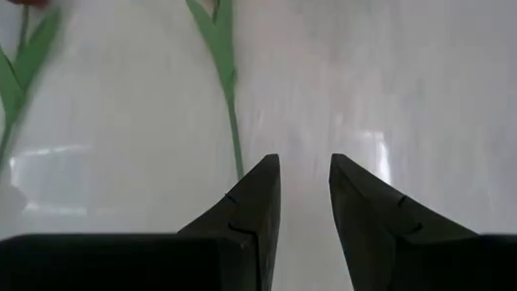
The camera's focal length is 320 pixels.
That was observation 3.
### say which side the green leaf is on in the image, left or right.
left

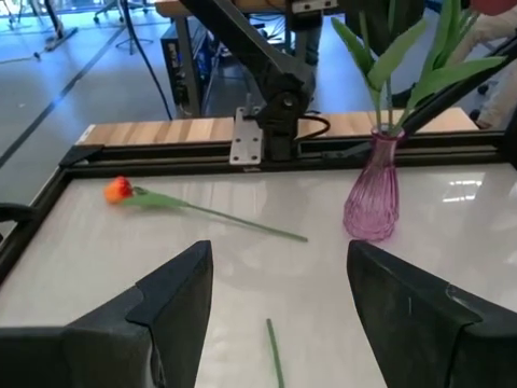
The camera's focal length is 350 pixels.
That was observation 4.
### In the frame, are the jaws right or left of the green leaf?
left

